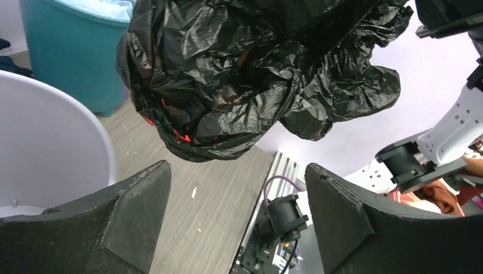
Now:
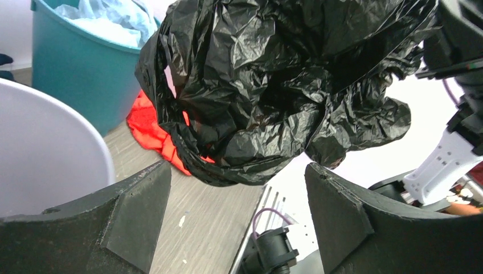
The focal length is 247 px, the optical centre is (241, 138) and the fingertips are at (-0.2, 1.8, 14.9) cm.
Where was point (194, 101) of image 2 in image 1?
[162, 90]
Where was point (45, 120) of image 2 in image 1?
[43, 108]
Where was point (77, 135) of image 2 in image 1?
[76, 121]
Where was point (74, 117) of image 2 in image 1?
[71, 104]
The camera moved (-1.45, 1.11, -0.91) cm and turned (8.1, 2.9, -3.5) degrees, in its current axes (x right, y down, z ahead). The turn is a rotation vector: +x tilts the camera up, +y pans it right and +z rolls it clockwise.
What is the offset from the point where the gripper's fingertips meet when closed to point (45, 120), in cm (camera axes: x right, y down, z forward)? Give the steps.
In image 1: (43, 108)
Lens distortion: small
Without the rotation = (43, 108) rotated by (-8.1, -2.9, 3.5) degrees = (25, 130)
Shift in x = 25 - 45 = -20 px
Pixels from centre = 25 - 241 = -216 px
Depth = (focal length · move right - pixels from centre · move ahead) / shift = (247 · (-1.45) - (-216) · (-0.91)) / (-20) = (-358.15 - 196.56) / (-20) = -554.71 / (-20) = 27.7 cm
Right of the camera ≈ -22.3 cm
Down from the camera ≈ -2.1 cm
From the fingertips = (right, down, depth) - fingertips = (-22.3, -2.1, 27.7) - (-0.2, 1.8, 14.9) = (-22.1, -3.9, 12.8) cm
If I closed now, would that point be between the fingertips? no
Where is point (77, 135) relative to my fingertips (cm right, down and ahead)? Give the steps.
In image 1: (76, 121)
Lens distortion: small
Without the rotation = (76, 121) rotated by (-8.1, -2.9, 3.5) degrees = (58, 145)
Shift in x = 58 - 77 = -19 px
Pixels from centre = 58 - 241 = -183 px
Depth = (focal length · move right - pixels from centre · move ahead) / shift = (247 · (-1.45) - (-183) · (-0.91)) / (-19) = (-358.15 - 166.53) / (-19) = -524.68 / (-19) = 27.6 cm
Right of the camera ≈ -18.5 cm
Down from the camera ≈ -0.3 cm
From the fingertips = (right, down, depth) - fingertips = (-18.5, -0.3, 27.6) - (-0.2, 1.8, 14.9) = (-18.3, -2.1, 12.7) cm
If I closed now, would that point be between the fingertips? no
